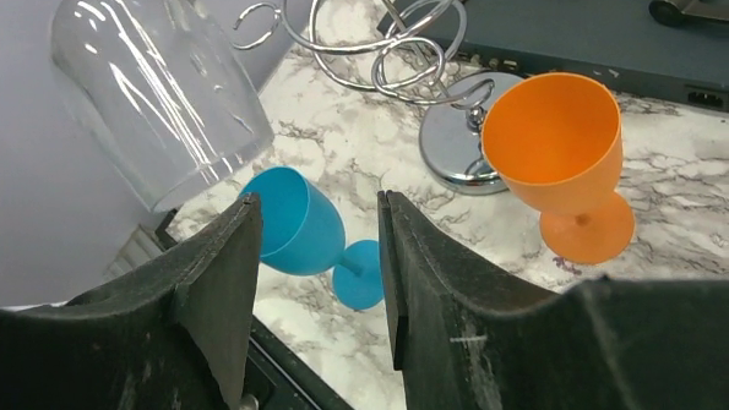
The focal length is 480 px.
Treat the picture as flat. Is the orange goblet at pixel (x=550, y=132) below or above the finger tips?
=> above
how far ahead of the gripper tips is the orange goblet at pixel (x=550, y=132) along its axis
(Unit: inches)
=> 6.0in
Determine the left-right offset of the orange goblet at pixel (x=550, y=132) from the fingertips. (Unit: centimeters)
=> right: 16.3cm
